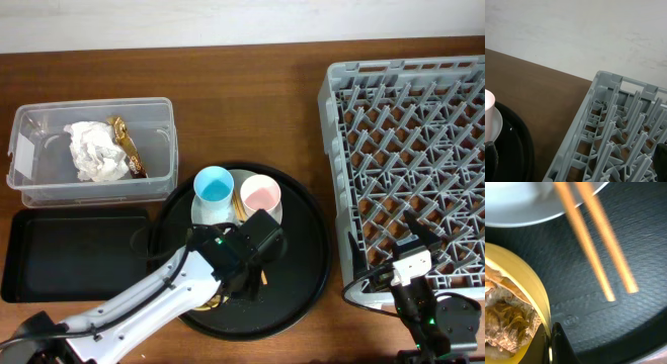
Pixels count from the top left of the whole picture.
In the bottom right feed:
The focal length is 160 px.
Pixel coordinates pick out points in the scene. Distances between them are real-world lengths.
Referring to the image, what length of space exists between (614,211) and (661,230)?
0.04 m

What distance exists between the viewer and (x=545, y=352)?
63 mm

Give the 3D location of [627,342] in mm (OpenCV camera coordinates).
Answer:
(53, 73, 180)

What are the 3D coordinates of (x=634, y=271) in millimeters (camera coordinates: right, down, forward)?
(52, -2, 155)

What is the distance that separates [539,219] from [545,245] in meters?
0.02

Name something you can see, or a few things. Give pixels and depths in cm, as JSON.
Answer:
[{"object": "wooden chopsticks", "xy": [585, 242], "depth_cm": 13.2}, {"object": "grey-green plate", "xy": [501, 202], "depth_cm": 11.3}]

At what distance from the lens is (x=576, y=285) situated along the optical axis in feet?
0.50

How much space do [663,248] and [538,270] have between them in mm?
108

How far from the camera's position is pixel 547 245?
13.4 cm

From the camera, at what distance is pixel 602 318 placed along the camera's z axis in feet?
0.55

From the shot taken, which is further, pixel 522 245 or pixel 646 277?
pixel 646 277

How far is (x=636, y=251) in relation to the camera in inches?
5.85

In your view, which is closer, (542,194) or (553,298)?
(542,194)

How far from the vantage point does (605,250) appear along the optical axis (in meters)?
0.14

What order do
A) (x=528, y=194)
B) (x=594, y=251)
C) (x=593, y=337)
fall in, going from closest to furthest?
(x=528, y=194)
(x=594, y=251)
(x=593, y=337)

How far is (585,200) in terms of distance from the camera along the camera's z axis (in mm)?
117

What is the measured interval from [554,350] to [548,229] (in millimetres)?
93

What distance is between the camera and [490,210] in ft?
0.36
